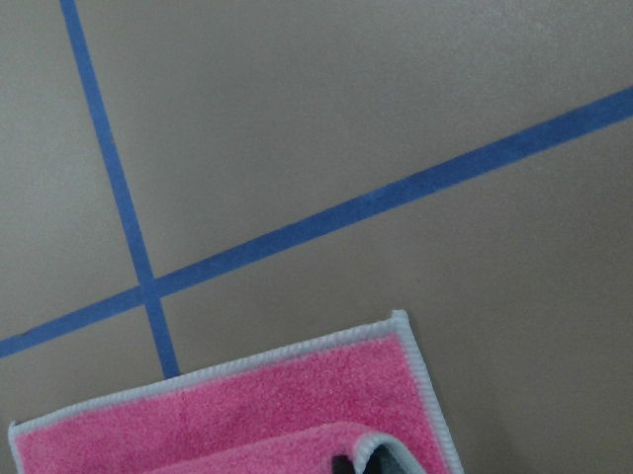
<question>So how far away from us is pixel column 459, row 418 in this picture? Use a full sentence.</question>
<answer>Relative to the camera, pixel column 459, row 418 sits at a depth of 18.1 centimetres.</answer>
<question>How far does the camera sit from pixel column 34, row 323? Use a full sentence.</question>
<answer>Pixel column 34, row 323 sits 26.4 centimetres from the camera.</answer>
<question>What distance separates pixel column 333, row 388 from the camera? Use a full sentence.</question>
<answer>From where the picture was taken, pixel column 333, row 388 is about 19.8 centimetres away.</answer>
<question>Please tell me the depth of pixel column 307, row 243 as seen from the camera. Use a full sentence.</question>
<answer>Relative to the camera, pixel column 307, row 243 sits at a depth of 20.5 centimetres.</answer>
<question>How far does the camera sit from pixel column 553, row 382? Use a full sentence.</question>
<answer>Looking through the camera, pixel column 553, row 382 is about 16.9 centimetres away.</answer>
